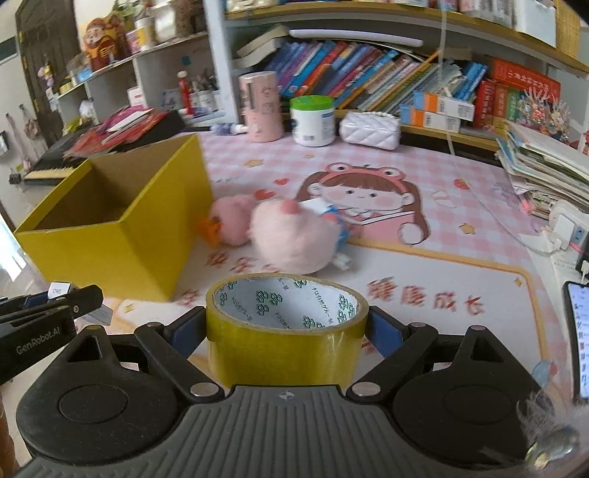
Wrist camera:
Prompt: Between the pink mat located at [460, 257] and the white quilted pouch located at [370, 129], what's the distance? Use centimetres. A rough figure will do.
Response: about 33 cm

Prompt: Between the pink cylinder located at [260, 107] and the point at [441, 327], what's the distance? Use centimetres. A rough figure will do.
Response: about 55 cm

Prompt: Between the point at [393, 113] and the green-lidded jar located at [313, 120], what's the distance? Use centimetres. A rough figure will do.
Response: about 24 cm

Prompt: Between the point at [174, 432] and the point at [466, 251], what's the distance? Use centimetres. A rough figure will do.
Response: about 38 cm

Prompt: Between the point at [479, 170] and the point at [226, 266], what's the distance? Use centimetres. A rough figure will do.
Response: about 55 cm

